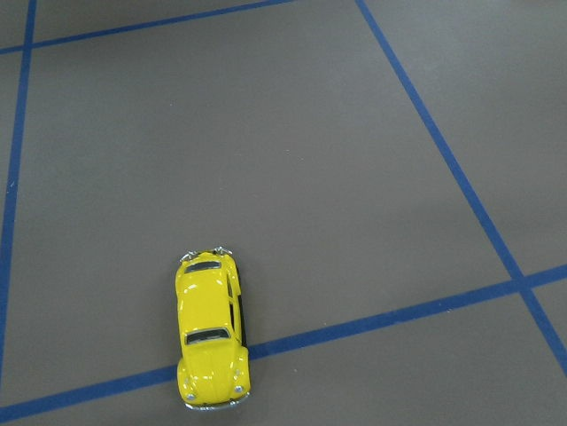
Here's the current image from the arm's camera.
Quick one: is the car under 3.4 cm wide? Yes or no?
no
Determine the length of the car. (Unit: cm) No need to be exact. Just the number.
11
